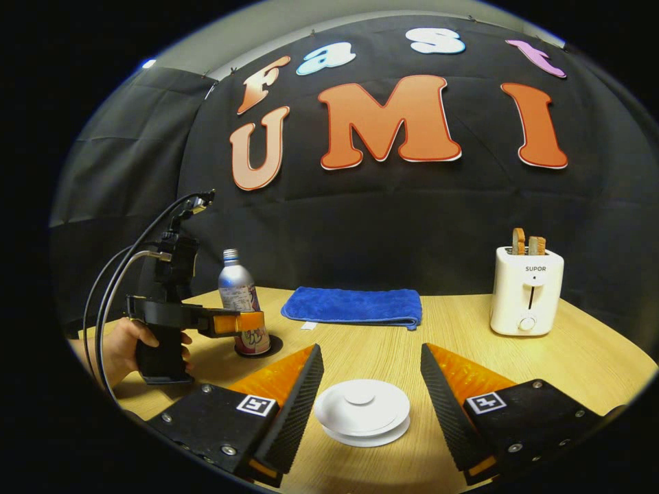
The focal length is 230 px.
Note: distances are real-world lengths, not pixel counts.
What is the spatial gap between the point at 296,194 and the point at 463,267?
509mm

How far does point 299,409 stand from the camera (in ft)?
0.260

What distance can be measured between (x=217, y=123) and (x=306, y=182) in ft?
2.067

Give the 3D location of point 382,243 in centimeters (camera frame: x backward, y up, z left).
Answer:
(-54.1, 1.1, -13.4)

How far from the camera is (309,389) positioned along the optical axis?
0.103 metres

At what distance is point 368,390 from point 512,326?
28.4cm

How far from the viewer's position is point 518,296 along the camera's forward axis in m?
0.238

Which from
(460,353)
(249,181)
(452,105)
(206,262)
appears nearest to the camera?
(460,353)

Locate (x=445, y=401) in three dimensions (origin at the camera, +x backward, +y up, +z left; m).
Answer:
(-0.068, -0.085, -0.051)

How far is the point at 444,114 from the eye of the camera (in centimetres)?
38.3

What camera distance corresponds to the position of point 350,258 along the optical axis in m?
0.590

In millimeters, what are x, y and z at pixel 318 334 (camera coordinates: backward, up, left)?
(-408, -198, 27)

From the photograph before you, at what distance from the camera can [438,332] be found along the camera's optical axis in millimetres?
344

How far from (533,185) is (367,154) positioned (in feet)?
1.412

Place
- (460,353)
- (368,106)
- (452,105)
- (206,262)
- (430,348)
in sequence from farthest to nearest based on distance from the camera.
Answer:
(206,262)
(368,106)
(452,105)
(460,353)
(430,348)

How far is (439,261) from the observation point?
49.0 cm

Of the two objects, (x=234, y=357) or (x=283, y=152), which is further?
(x=283, y=152)

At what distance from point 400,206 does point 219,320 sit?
1.509ft

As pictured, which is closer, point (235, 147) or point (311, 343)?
point (311, 343)

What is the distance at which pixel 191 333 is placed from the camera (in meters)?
0.421

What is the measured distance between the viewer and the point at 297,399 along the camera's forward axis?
82 mm

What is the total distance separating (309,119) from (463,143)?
434mm

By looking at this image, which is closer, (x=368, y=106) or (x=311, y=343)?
(x=311, y=343)
